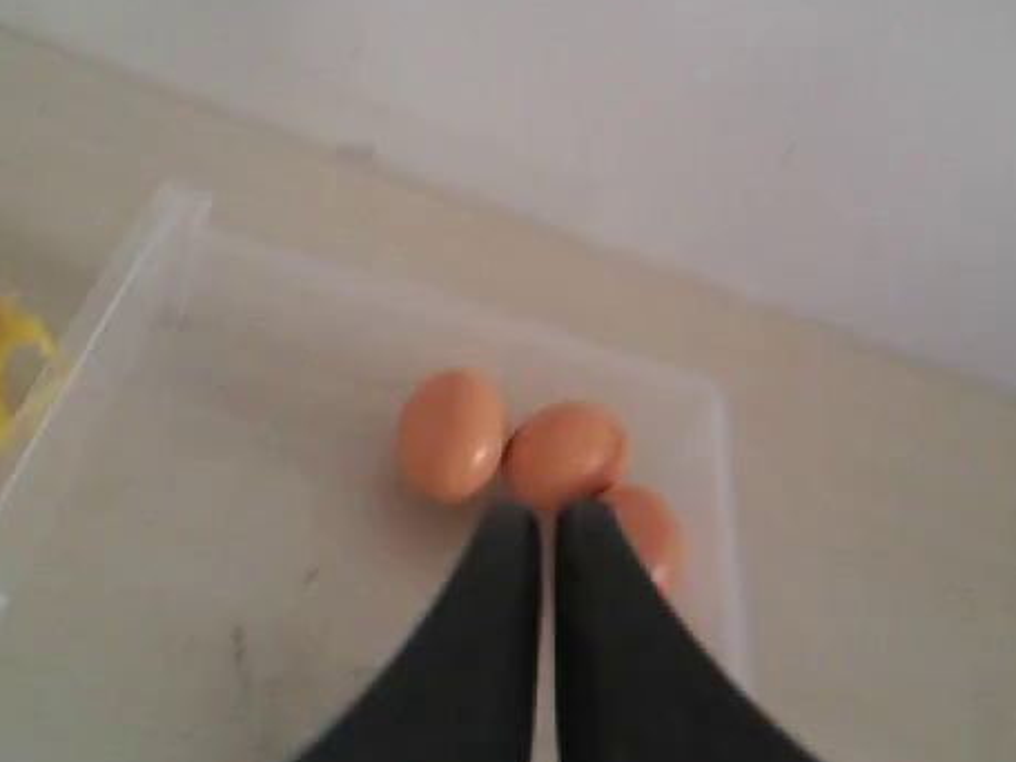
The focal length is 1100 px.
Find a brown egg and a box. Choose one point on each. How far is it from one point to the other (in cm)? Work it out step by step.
Brown egg: at (451, 419), depth: about 43.5 cm
Box: at (194, 555), depth: about 40.7 cm
Difference in the image plane: about 10.2 cm
Depth difference = 43.5 - 40.7 = 2.8 cm
Straight-line distance = sqrt(difference in the image plane^2 + depth difference^2) = sqrt(10.2^2 + 2.8^2) = 10.6 cm
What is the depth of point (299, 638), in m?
0.397
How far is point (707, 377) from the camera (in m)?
0.590
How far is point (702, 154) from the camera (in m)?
0.580
